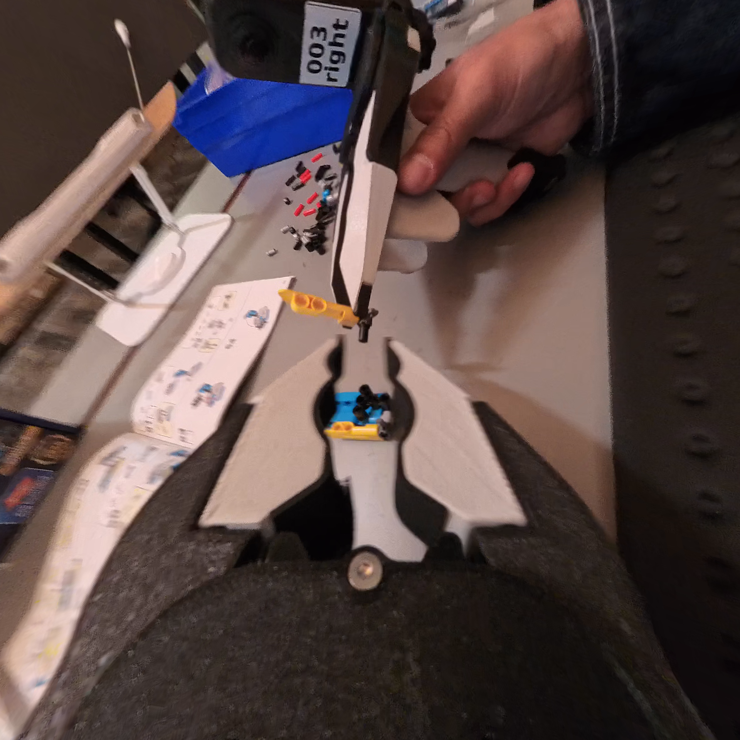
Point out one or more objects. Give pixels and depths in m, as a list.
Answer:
- white stand (160, 272): 0.439 m
- open booklet (208, 360): 0.301 m
- black pin (363, 330): 0.152 m
- yellow beam (312, 306): 0.141 m
- grey table (500, 360): 0.188 m
- blue bin (260, 120): 0.405 m

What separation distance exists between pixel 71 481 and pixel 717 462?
486 mm

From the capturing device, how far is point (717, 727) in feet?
0.299

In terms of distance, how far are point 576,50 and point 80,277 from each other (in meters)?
2.057

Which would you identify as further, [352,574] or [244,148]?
[244,148]

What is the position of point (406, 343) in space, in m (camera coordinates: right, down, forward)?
(0.026, -0.019, 0.223)

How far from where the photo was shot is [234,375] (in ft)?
0.892

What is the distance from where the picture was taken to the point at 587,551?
5.8 centimetres

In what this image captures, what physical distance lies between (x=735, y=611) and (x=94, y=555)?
343 millimetres

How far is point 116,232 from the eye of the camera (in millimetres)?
2801

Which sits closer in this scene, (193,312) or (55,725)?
(55,725)

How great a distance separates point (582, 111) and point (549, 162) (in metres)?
0.027

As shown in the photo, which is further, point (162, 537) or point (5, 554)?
point (5, 554)

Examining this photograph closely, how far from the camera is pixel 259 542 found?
0.062 meters

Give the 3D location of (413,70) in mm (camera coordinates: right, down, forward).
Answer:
(19, -129, 133)

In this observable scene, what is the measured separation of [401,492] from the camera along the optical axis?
7.6 cm

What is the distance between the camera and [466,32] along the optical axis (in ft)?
1.264

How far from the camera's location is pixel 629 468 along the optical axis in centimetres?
13.3
